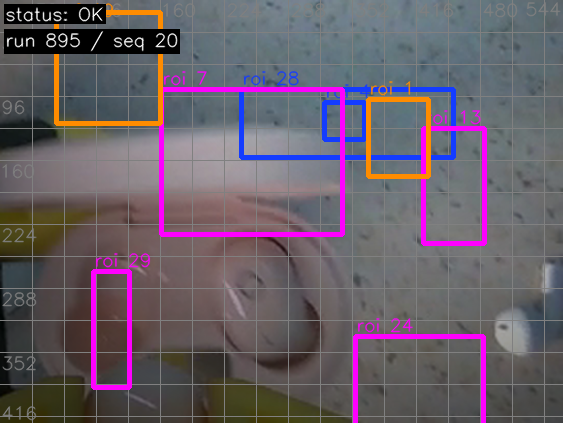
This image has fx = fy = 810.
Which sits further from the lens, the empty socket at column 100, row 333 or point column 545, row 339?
Point column 545, row 339
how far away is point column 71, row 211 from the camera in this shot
155 mm
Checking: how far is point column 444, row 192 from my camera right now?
306 mm
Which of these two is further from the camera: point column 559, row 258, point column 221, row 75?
Point column 221, row 75
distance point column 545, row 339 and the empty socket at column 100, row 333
170 mm
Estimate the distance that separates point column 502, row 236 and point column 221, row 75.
133 mm
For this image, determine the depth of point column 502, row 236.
295 mm
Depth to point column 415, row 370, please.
293 mm
